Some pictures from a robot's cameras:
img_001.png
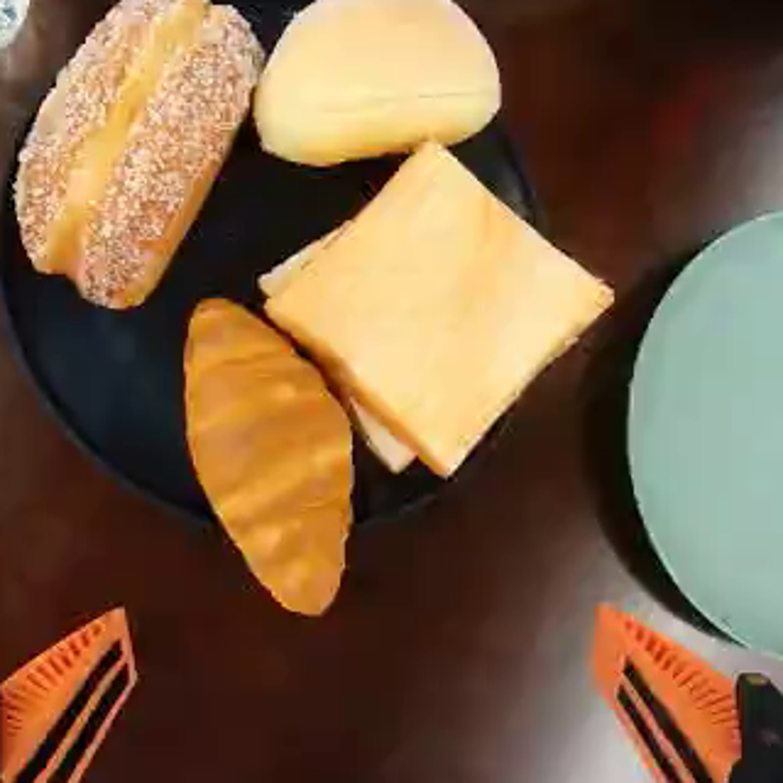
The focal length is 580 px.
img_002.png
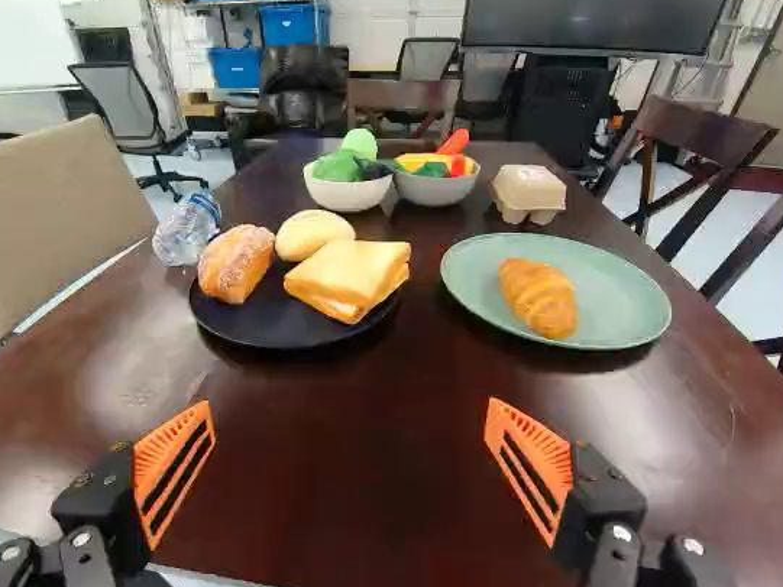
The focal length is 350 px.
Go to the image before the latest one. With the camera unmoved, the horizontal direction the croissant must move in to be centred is right.
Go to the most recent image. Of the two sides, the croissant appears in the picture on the right.
